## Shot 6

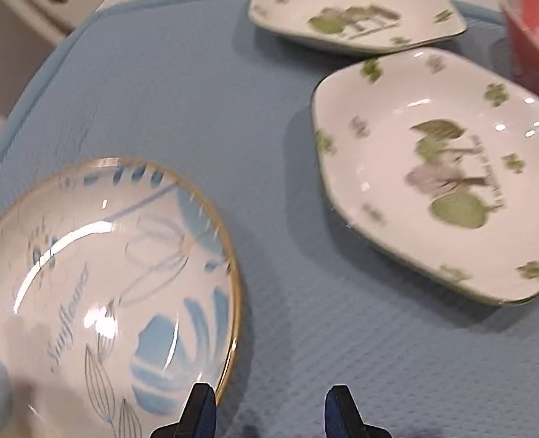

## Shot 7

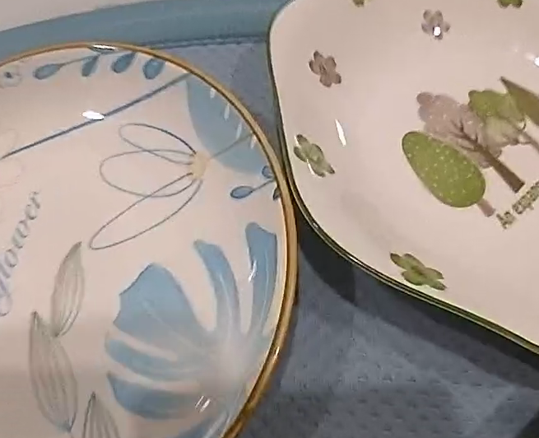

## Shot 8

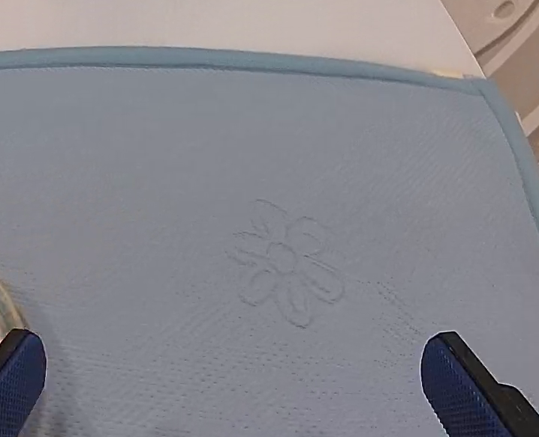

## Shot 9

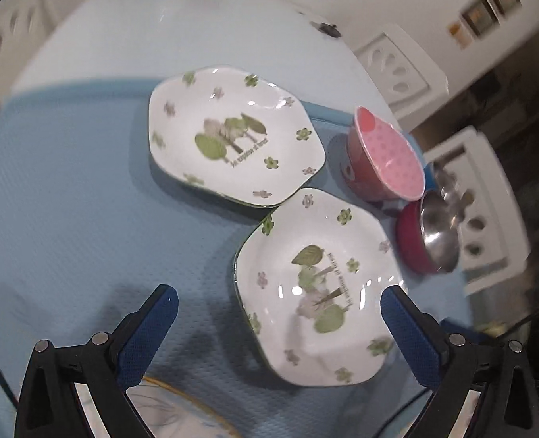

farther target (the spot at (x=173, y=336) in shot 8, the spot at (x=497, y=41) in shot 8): The spot at (x=497, y=41) in shot 8
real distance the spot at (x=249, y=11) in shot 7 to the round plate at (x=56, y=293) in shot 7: 6.3 inches
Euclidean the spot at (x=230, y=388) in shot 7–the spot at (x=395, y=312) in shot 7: 2.6 inches
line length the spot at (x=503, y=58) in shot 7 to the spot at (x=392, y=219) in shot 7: 4.6 inches
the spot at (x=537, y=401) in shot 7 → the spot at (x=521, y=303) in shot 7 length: 1.6 inches
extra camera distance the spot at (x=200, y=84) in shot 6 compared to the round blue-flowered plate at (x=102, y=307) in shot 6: 3.7 inches
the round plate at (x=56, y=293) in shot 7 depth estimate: 6.7 inches
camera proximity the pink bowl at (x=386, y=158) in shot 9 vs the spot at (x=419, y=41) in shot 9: The pink bowl at (x=386, y=158) in shot 9
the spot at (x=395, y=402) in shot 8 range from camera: 12.1 inches
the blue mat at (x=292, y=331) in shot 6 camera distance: 7.4 inches
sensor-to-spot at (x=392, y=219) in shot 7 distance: 6.8 inches
